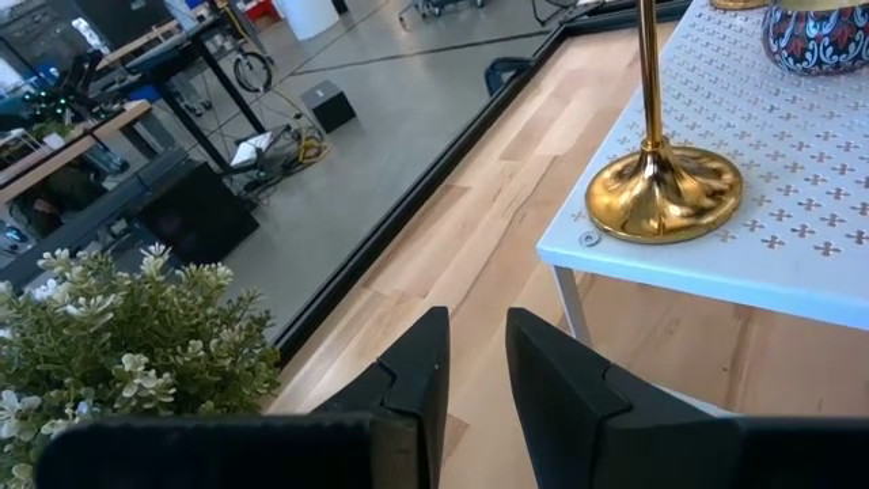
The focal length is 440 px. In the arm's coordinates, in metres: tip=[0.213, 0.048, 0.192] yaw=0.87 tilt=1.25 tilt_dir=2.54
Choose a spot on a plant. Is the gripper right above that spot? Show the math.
Plant: at (122, 340)
Spot straight below the gripper: below the picture
Error right in the picture ≈ -0.222 m
Error up in the picture ≈ 0.090 m
Picture right, in the arm's axes = (cos(yaw), sin(yaw)) = (cos(0.87), sin(0.87)) = (0.645, 0.764)
Picture up, in the arm's axes = (-sin(yaw), cos(yaw)) = (-0.764, 0.645)
Move = error right × picture right + error up × picture up = -0.222 × (0.645, 0.764) + 0.090 × (-0.764, 0.645) = (-0.212, -0.112) m
Target = tip + move = (0.213, 0.048) + (-0.212, -0.112) = (0.001, -0.064) m
Length of the move = √((-0.212)² + (-0.112)²) = 0.240 m
Lined up (within 0.02 m)? 0.240 ≥ 0.02, so no
